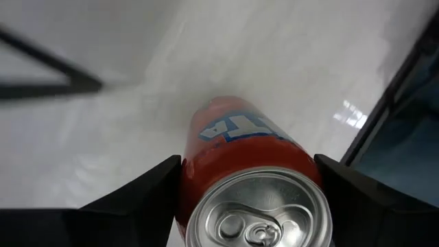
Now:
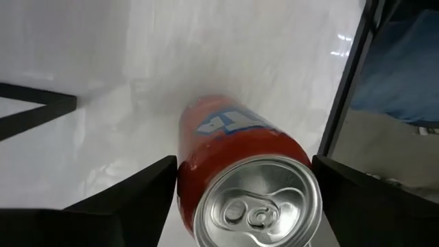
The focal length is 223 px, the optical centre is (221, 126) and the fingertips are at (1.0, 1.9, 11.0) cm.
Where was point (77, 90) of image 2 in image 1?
[103, 78]
